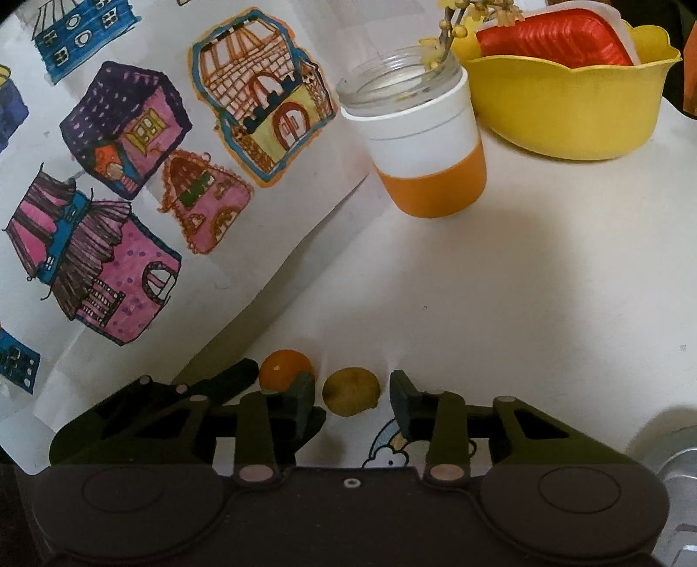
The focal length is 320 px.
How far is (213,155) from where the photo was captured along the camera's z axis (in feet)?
0.51

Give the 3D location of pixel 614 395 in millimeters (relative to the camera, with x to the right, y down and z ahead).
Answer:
(125, 45, 113)

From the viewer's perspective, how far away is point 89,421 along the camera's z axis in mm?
128

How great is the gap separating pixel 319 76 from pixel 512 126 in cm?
14.0

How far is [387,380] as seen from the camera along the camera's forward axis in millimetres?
175

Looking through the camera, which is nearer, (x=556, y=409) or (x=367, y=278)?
(x=556, y=409)

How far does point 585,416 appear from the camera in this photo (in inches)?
4.57

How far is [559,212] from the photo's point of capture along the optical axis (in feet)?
0.59

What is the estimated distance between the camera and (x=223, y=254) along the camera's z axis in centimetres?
18.1

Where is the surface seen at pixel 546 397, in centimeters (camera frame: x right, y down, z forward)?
(9.3, 4.6, 13.1)

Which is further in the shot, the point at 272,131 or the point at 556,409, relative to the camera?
the point at 272,131

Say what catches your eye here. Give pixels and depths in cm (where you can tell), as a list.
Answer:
- white worktop (544,271): 16.6 cm
- red packet (553,39)
- glass jar (420,144)
- yellow-brown fruit (350,391): 15.9 cm
- yellow bowl (566,104): 13.7 cm

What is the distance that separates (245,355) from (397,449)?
131 mm

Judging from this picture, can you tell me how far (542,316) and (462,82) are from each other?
137 mm

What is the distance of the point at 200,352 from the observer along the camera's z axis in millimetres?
211

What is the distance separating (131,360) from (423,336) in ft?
0.60

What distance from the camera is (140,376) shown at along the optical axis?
178 mm

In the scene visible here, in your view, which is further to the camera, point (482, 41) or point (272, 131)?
point (482, 41)
